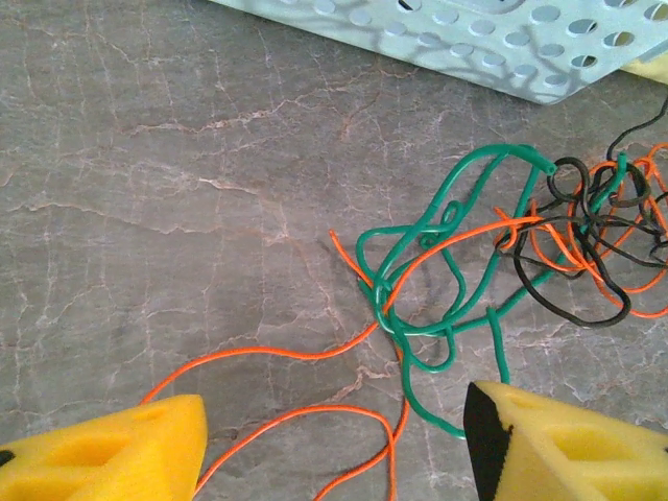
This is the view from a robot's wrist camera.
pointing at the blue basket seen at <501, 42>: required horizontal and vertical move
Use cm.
right by 6.4cm, then up by 7.6cm
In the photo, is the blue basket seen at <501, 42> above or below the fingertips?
above
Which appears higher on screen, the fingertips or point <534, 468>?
the fingertips
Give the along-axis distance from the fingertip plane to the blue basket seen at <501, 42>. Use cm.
approx. 10.8cm
